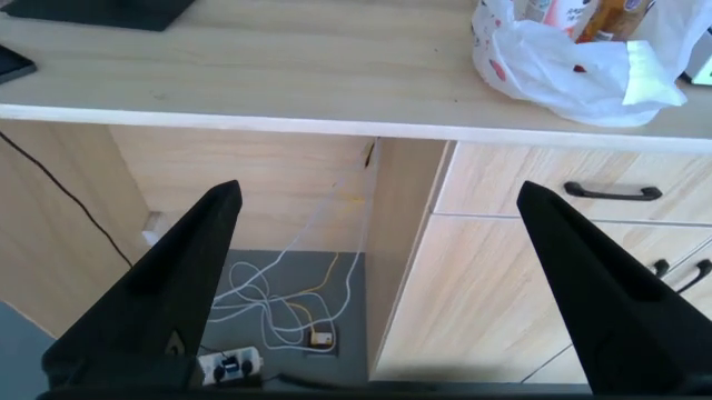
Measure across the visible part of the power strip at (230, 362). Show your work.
Actual size: about 8.8 cm
Opposite edges: (228, 350), (233, 379)
Size in the image = sqrt((233 - 228)^2 + (379 - 350)^2) = 29 px
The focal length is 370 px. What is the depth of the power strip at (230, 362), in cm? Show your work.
Depth = focal length * actual size / size in the image = 370 * 8.8 / 29 = 112.3 cm
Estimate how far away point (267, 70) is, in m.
0.45
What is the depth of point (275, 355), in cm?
115.3
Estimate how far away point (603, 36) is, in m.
0.45
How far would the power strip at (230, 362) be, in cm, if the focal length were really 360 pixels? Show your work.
Depth = focal length * actual size / size in the image = 360 * 8.8 / 29 = 109.2 cm
